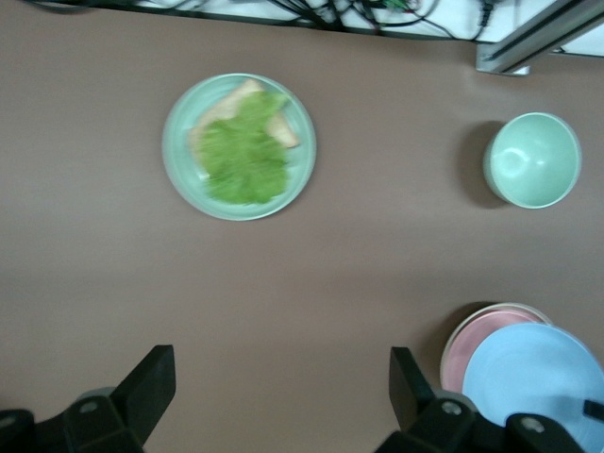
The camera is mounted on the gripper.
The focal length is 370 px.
If the blue plate located at (x=187, y=176) were pushed sideways toward the image's middle, would it go right or left? right
Would the pink plate located at (x=495, y=316) sit on the left once the photo is rotated through 180 degrees? yes
